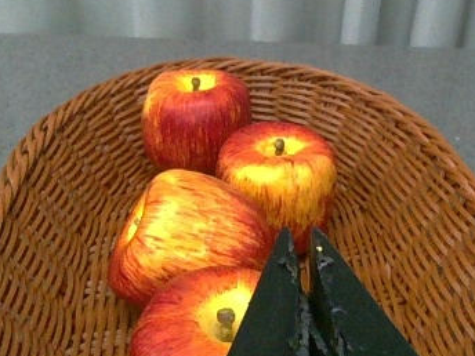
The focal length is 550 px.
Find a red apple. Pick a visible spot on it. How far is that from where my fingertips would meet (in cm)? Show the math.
Where the fingertips would meet: at (286, 236), depth ≈ 10.2 cm
Red apple: at (191, 221), depth ≈ 23.0 cm
Forward = object depth - fingertip depth = 23.0 - 10.2 = 12.8 cm
Right of the fingertips ≈ -2.9 cm
Down from the fingertips ≈ 2.1 cm
Straight-line distance = sqrt(forward^2 + right^2 + down^2) = sqrt(12.8^2 + (-2.9)^2 + 2.1^2) = 13.3 cm
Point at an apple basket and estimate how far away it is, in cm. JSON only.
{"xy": [20, 353], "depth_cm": 22.2}
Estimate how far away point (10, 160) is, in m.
0.290
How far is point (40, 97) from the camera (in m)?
0.496
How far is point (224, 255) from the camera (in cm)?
22.9
